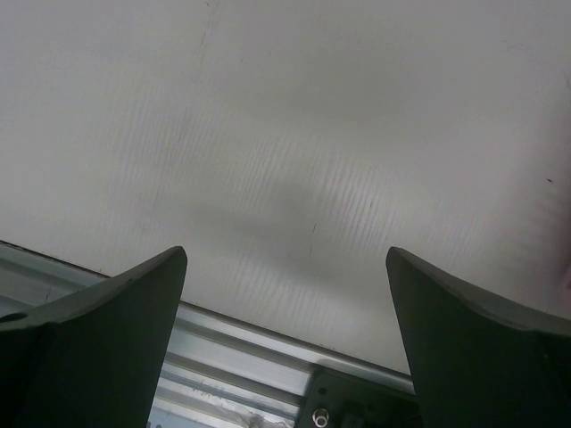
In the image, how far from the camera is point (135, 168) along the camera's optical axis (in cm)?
27.4

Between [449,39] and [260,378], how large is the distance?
0.305 metres

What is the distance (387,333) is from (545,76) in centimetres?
23.6

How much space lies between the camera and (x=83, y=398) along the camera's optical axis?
7.8 centimetres

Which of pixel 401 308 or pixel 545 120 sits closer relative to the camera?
pixel 401 308

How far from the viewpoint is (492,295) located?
0.308ft

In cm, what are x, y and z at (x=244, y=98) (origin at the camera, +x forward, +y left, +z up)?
(27.0, 3.2, 9.3)

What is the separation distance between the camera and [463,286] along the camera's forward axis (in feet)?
0.328

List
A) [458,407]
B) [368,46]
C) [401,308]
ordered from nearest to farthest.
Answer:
[458,407] < [401,308] < [368,46]

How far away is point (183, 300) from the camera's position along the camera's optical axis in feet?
0.918

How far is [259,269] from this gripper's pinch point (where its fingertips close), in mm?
132

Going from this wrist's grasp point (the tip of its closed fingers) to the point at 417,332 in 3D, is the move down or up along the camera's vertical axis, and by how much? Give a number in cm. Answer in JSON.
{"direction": "down", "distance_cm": 2.1}

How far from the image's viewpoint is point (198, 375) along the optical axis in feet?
0.923

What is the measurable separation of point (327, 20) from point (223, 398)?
0.311m

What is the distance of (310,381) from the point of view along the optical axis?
28.0 centimetres

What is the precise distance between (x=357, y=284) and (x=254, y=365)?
0.105 metres

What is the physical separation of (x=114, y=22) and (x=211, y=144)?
0.120 meters

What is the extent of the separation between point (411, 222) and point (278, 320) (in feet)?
0.433

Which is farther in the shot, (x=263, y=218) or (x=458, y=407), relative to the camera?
(x=263, y=218)

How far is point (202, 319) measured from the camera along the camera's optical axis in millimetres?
279

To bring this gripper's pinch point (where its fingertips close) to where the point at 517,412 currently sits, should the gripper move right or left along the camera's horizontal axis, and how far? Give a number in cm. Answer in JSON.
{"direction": "right", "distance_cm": 4.7}

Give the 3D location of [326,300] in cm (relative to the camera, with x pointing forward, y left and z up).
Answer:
(27.9, -3.2, -6.6)

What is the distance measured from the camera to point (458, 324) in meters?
0.089

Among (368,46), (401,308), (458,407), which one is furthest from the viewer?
(368,46)

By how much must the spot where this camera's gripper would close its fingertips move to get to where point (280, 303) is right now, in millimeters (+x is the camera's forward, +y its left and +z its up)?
(130, 3, -51)

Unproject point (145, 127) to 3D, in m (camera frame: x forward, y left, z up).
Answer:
(0.272, 0.111, 0.071)
